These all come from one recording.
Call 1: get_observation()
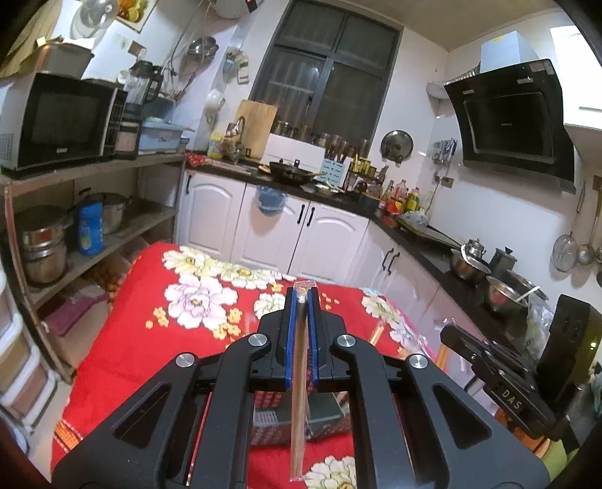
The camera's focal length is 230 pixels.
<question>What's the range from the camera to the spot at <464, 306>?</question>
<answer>21.6 inches</answer>
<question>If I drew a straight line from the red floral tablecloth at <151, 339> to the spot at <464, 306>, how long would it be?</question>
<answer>31.2 inches</answer>
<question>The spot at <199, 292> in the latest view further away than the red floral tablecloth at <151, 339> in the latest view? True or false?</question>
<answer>True</answer>
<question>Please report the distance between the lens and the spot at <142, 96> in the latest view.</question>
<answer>26.8 inches</answer>
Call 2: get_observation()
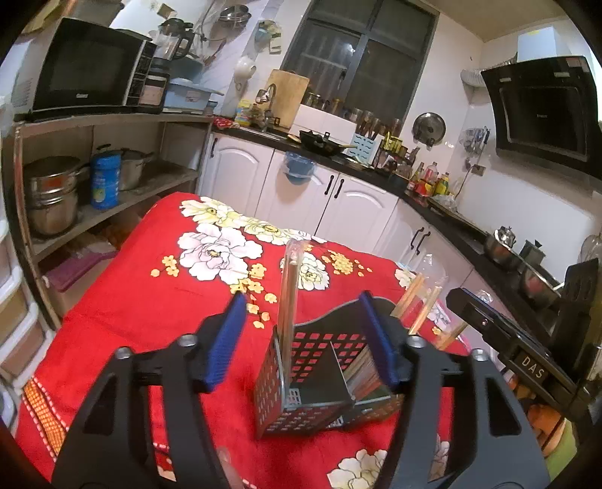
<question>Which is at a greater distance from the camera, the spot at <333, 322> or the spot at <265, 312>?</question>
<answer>The spot at <265, 312></answer>
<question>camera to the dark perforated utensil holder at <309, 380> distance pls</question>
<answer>9.1 inches</answer>
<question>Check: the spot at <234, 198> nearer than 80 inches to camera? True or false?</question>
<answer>True</answer>
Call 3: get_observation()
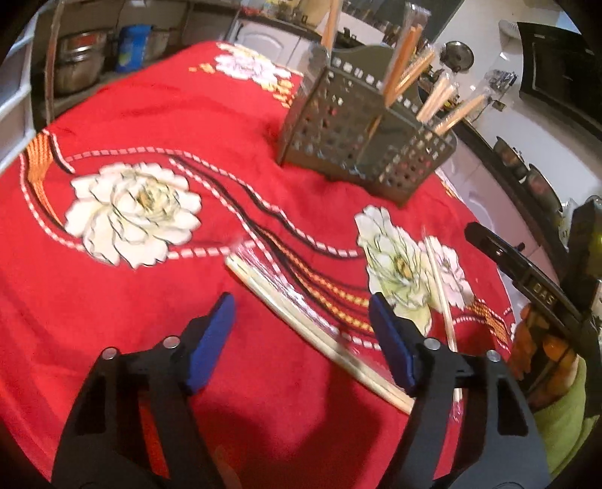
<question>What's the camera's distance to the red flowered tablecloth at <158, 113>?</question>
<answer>7.2 inches</answer>
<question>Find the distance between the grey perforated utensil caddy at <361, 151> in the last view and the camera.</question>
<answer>8.5 inches</answer>
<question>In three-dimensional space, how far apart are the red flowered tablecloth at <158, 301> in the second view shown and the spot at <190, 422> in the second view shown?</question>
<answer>11.8 inches</answer>
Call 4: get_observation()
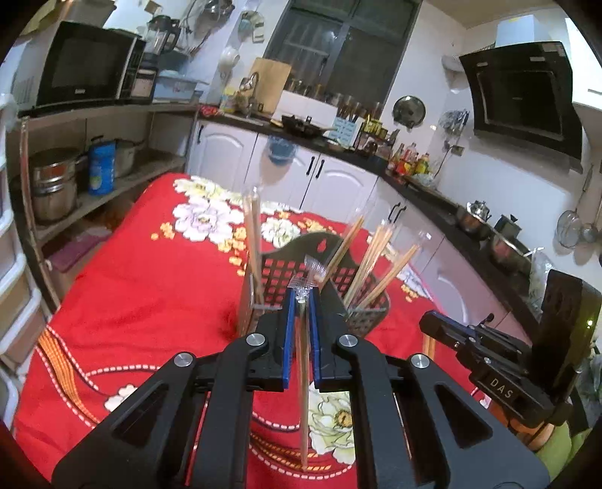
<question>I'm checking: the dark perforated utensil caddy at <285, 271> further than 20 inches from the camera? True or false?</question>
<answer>False</answer>
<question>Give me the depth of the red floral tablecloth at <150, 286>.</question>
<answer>11.4 inches</answer>
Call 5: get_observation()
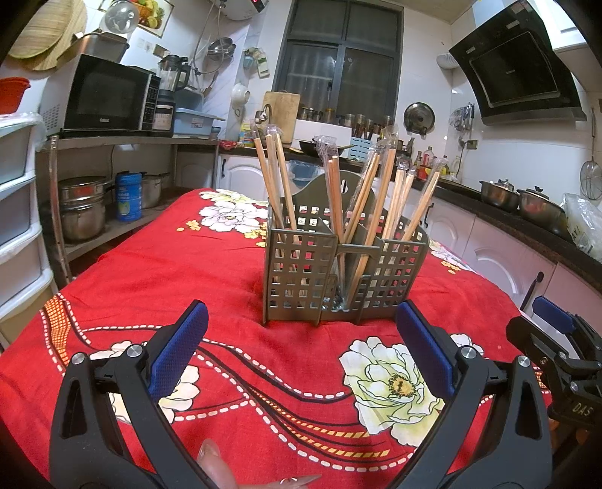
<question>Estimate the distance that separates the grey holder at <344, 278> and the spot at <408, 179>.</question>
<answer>6.6 inches</answer>
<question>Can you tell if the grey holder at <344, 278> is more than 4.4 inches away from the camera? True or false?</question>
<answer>True</answer>
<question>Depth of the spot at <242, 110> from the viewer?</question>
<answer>69.8 inches</answer>
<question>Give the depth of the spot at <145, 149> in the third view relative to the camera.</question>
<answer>5.9 inches</answer>
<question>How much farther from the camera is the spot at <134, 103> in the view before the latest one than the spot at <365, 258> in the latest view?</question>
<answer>16.4 inches</answer>
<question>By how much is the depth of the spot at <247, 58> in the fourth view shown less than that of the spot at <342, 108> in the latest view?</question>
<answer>14.8 inches</answer>
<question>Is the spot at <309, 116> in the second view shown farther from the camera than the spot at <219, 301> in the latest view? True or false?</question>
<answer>True</answer>
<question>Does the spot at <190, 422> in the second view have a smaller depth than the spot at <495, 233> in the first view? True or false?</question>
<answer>True</answer>
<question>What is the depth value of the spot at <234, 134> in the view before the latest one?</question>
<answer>51.6 inches</answer>
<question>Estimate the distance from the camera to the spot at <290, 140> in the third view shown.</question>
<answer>7.9 inches</answer>
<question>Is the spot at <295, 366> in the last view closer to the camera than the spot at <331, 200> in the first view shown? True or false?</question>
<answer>True</answer>
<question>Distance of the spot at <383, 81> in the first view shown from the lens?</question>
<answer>66.2 inches</answer>
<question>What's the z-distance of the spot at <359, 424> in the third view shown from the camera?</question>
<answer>3.9 inches</answer>
